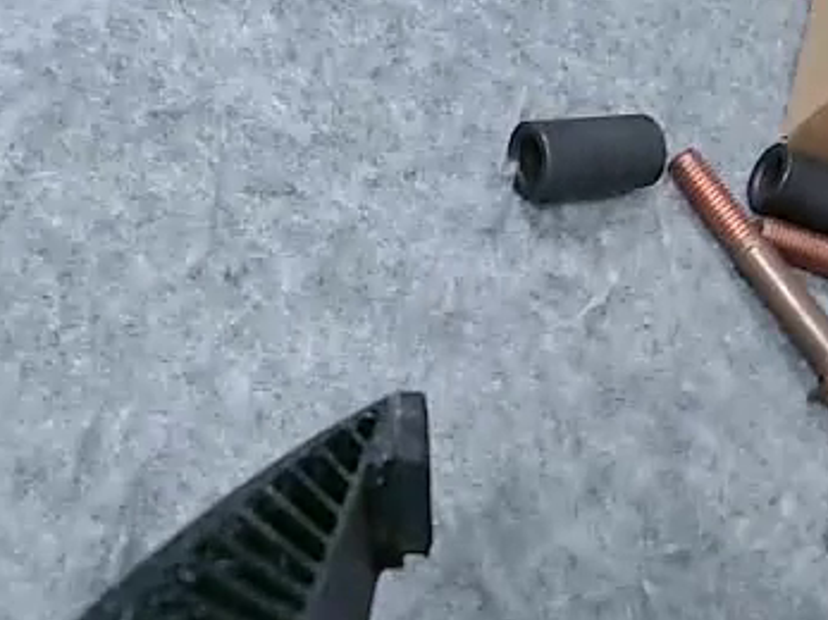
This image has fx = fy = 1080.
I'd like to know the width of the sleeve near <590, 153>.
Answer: approximately 2.0 cm
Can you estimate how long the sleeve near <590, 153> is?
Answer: approximately 3.9 cm
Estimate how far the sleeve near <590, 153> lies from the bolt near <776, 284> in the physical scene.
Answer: approximately 5.6 cm
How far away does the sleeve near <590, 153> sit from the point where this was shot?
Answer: approximately 25.9 cm
